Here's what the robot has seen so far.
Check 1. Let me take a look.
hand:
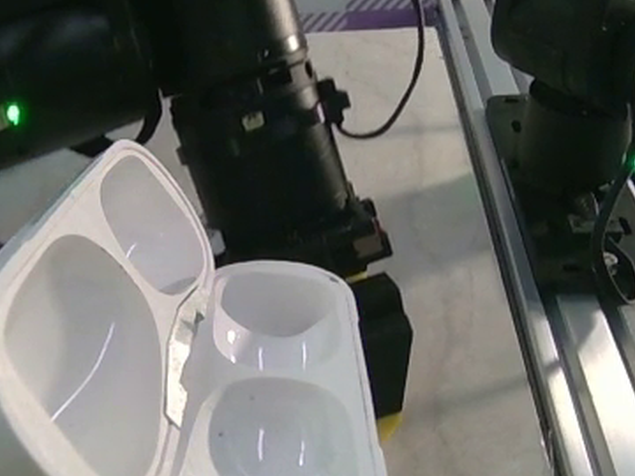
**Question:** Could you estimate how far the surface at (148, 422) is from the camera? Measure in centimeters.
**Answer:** 6.1

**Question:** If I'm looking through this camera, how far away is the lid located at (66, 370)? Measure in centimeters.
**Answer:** 5.6

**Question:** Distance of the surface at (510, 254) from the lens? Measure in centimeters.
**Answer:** 41.7

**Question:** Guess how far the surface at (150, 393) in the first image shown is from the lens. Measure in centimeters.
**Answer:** 6.3

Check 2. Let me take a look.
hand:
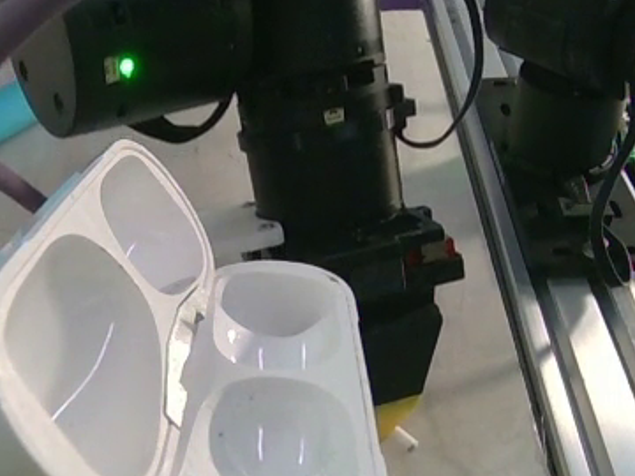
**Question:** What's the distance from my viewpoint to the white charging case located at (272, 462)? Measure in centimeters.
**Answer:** 6.6

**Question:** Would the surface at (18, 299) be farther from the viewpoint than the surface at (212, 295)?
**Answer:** nope

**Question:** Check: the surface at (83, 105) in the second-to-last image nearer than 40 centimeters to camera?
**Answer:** yep

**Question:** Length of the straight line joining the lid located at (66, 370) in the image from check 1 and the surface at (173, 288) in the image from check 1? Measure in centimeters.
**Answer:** 2.7

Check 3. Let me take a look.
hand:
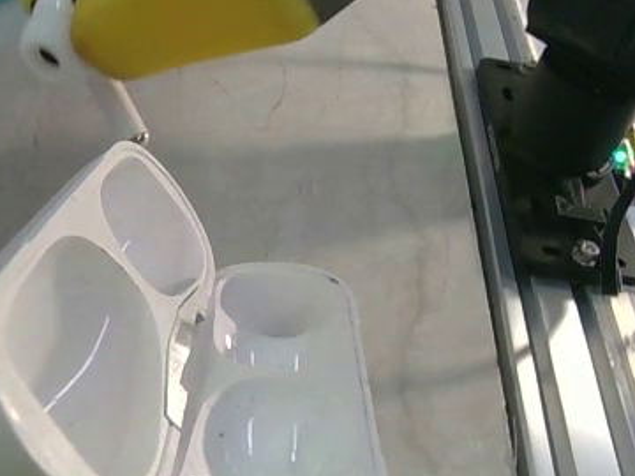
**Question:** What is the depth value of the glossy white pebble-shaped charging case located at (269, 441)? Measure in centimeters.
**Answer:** 6.7

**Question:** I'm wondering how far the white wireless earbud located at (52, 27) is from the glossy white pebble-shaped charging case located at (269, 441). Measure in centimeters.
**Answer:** 7.9

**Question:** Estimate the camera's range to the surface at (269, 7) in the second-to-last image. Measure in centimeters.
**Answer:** 22.7

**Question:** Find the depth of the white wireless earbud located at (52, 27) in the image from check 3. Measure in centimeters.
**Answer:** 11.0

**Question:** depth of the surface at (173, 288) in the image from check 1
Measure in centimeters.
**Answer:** 8.2

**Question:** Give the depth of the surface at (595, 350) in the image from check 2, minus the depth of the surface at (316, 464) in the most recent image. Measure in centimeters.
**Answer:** 28.5

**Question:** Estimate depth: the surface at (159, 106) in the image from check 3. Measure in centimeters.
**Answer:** 40.9

